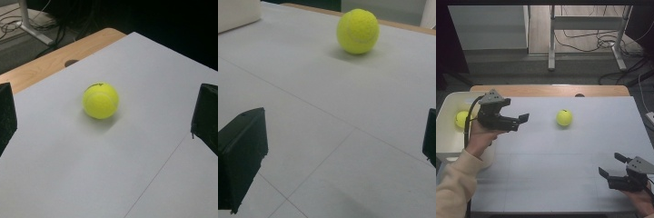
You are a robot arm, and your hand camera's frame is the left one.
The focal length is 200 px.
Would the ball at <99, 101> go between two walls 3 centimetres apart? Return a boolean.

False

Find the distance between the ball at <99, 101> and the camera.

Around 33.3 centimetres

